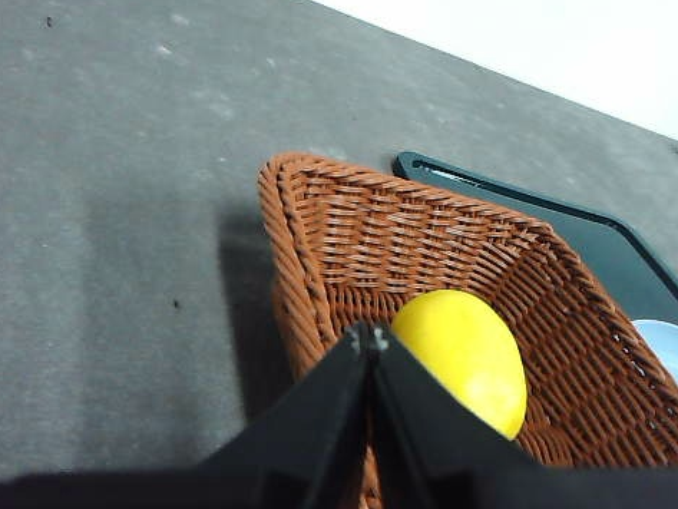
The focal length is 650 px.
To grab the bright-yellow lemon at 466,357, do I steer left or right?
[1] left [2] right
Answer: 2
In the approach direction, what's the distance between the fingertips and the basket at 373,228?
[1] 406 millimeters [2] 1639 millimeters [3] 816 millimeters [4] 202 millimeters
Answer: 4
My hand camera: how far up or down to the bright-yellow lemon at 466,357 from my aim?
[1] down: 68 millimeters [2] up: 68 millimeters
Answer: 1
If the jaws kept going straight ahead, would they pass within 27 millimeters of the basket at 373,228?
[1] No [2] Yes
Answer: 1
Along the line the hand is pointing, how far ahead of the fingertips does the bright-yellow lemon at 466,357 lie?
[1] 64 millimeters [2] 157 millimeters [3] 100 millimeters
Answer: 3
